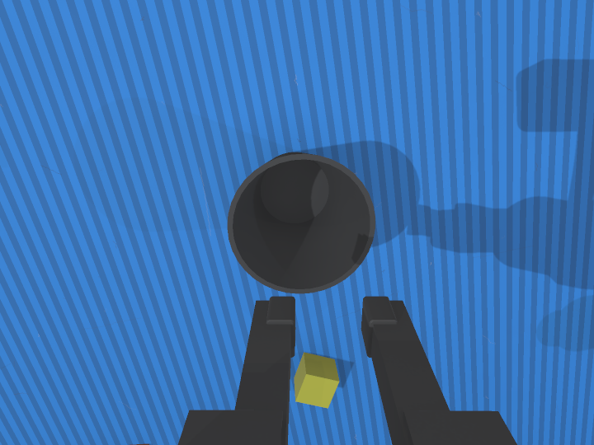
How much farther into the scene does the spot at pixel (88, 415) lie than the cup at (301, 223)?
around 0.056 meters

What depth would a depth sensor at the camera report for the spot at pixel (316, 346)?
around 0.350 meters

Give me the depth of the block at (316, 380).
around 0.326 meters

